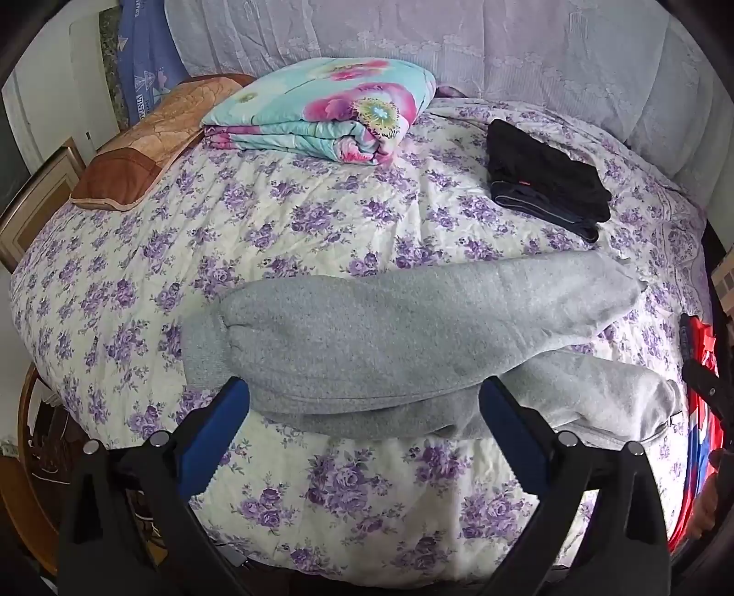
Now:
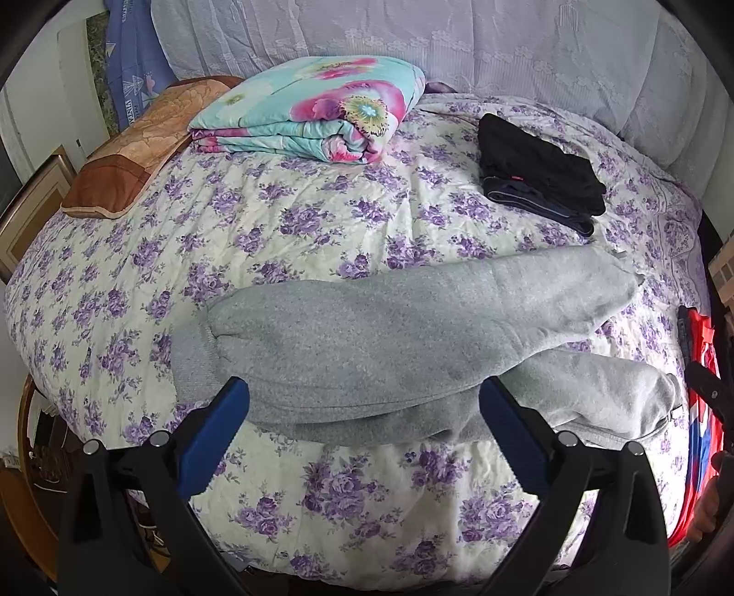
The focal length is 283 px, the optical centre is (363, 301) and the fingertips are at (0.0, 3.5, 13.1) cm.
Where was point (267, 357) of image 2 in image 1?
[278, 348]
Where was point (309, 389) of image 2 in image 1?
[319, 380]
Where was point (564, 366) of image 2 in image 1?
[567, 367]
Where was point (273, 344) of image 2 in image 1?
[285, 335]
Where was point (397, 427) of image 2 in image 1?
[403, 421]
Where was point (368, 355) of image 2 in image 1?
[377, 349]
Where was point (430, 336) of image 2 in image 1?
[437, 333]
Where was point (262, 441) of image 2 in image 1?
[268, 432]
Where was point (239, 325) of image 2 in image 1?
[252, 315]
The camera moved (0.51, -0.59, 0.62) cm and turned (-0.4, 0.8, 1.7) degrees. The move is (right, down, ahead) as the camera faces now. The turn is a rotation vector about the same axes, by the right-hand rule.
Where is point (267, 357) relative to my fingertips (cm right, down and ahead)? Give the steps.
Match in image 1: (278, 348)
Lens distortion: small
Corrected for the turn = (278, 348) rotated by (0.4, -0.8, -1.7) degrees = (275, 349)
Parallax in x = 275 - 267 = 8 px, too small to triangulate
Estimated depth ~ 19.7 cm
Right of the camera ~ -7.1 cm
Down from the camera ~ 4.1 cm
From the fingertips = (right, down, depth) - fingertips = (-7.1, 4.1, 19.7) - (0.0, 3.5, 13.1) = (-7.1, 0.6, 6.6) cm
Between the fingers? no
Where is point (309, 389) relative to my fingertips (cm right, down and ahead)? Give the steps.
Match in image 1: (319, 380)
Lens distortion: too large to triangulate
Estimated depth ~ 19.7 cm
Right of the camera ~ -3.9 cm
Down from the camera ~ 6.4 cm
From the fingertips = (right, down, depth) - fingertips = (-3.9, 6.4, 19.7) - (0.0, 3.5, 13.1) = (-3.9, 2.9, 6.6) cm
Between the fingers? no
